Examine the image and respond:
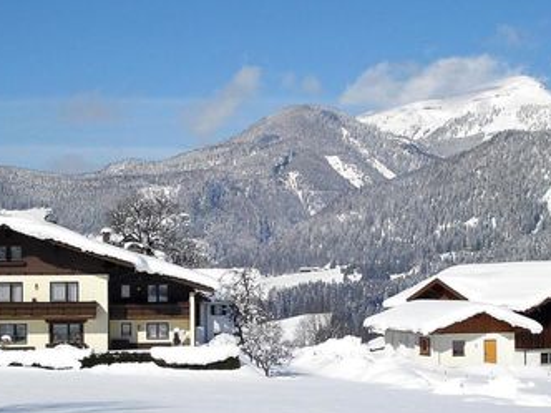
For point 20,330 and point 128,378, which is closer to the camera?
point 128,378

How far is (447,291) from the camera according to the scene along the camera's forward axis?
62.1 metres

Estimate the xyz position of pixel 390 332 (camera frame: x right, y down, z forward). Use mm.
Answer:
(7370, 8058, 61982)

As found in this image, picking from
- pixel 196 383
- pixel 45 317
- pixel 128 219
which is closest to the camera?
pixel 196 383

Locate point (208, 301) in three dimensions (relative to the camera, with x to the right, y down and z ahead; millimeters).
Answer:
(-4316, 6089, 62947)

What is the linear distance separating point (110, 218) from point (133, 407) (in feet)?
160

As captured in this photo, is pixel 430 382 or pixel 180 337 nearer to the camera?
pixel 430 382

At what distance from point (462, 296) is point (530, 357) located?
6.64 m

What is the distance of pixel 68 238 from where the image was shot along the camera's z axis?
1987 inches

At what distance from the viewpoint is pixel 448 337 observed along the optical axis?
53.9m

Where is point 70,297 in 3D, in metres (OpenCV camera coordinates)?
(-10.62, 4.75, 51.10)

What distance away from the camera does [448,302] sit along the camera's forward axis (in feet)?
193

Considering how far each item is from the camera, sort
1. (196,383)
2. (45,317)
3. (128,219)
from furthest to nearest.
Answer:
(128,219), (45,317), (196,383)

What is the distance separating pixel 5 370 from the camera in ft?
132

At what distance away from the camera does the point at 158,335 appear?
171 feet

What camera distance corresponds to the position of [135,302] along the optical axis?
5323 centimetres

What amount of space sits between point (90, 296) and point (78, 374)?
1176cm

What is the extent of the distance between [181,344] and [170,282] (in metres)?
3.43

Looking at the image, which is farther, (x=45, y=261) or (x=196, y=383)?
(x=45, y=261)

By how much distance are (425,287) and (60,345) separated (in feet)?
91.8

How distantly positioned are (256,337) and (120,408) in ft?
86.7

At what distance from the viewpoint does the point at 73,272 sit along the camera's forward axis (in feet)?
168

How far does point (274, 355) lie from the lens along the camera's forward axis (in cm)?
4837
